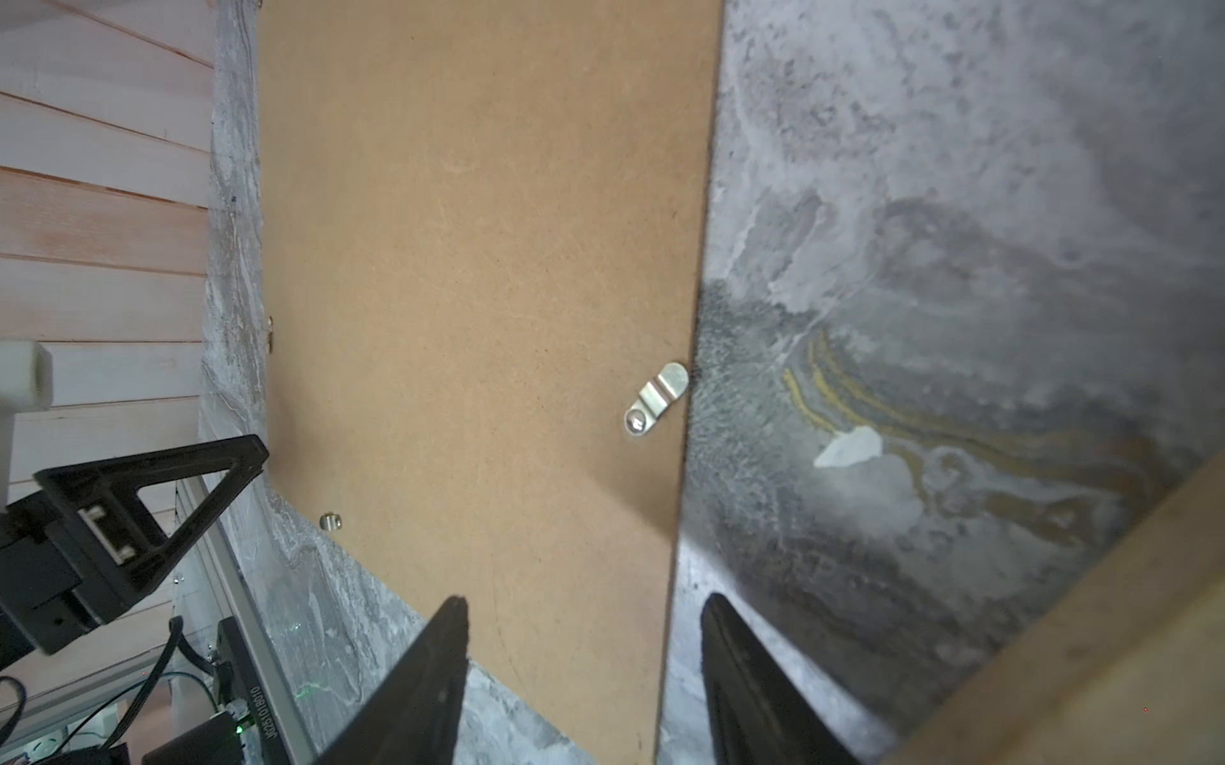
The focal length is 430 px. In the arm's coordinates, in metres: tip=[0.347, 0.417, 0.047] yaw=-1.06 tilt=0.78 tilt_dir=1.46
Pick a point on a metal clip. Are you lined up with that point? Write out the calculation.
Metal clip: at (665, 389)
Where the gripper would land if lowered straight down: (648, 566)
Gap right in the picture ≈ 0.007 m
Gap up in the picture ≈ 0.047 m
Picture right, in the arm's axes = (cos(yaw), sin(yaw)) = (cos(-1.06), sin(-1.06)) = (0.489, -0.872)
Picture up, in the arm's axes = (-sin(yaw), cos(yaw)) = (0.872, 0.489)
Move = gap right × picture right + gap up × picture up = 0.007 × (0.489, -0.872) + 0.047 × (0.872, 0.489) = (0.044, 0.017) m
New position = tip + move = (0.347, 0.417) + (0.044, 0.017) = (0.391, 0.434) m
Distance to move = √(0.044² + 0.017²) = 0.047 m
Lined up (within 0.02 m)? 0.047 ≥ 0.02, so no
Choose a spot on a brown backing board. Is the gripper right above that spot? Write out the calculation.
Brown backing board: at (487, 141)
Where the gripper would land if lowered straight down: (648, 566)
Gap right in the picture ≈ -0.060 m
Gap up in the picture ≈ 0.123 m
Picture right, in the arm's axes = (cos(yaw), sin(yaw)) = (cos(-1.06), sin(-1.06)) = (0.489, -0.872)
Picture up, in the arm's axes = (-sin(yaw), cos(yaw)) = (0.872, 0.489)
Move = gap right × picture right + gap up × picture up = -0.060 × (0.489, -0.872) + 0.123 × (0.872, 0.489) = (0.078, 0.112) m
New position = tip + move = (0.347, 0.417) + (0.078, 0.112) = (0.425, 0.529) m
Distance to move = √(0.078² + 0.112²) = 0.136 m
Lined up (within 0.02 m)? 0.136 ≥ 0.02, so no
